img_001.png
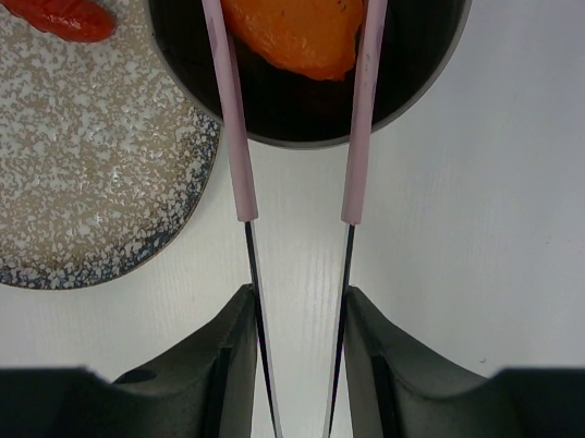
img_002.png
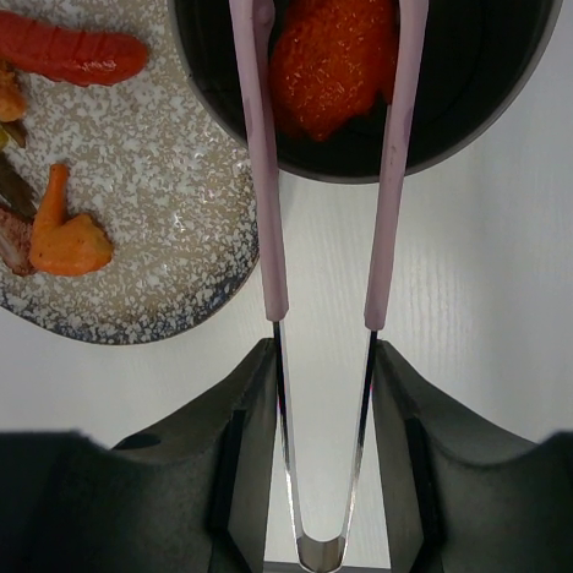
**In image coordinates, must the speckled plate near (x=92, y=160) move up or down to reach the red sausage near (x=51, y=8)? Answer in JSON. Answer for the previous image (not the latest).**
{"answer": "up"}

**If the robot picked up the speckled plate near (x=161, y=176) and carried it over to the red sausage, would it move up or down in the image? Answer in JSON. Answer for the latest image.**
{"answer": "up"}

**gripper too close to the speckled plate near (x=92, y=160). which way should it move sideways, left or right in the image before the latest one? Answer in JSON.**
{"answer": "right"}

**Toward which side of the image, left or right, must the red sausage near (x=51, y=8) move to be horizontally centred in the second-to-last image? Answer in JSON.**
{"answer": "right"}

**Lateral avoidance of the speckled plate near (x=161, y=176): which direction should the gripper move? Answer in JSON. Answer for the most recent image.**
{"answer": "right"}

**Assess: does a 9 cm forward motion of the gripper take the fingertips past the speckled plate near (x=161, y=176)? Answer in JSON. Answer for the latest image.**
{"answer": false}

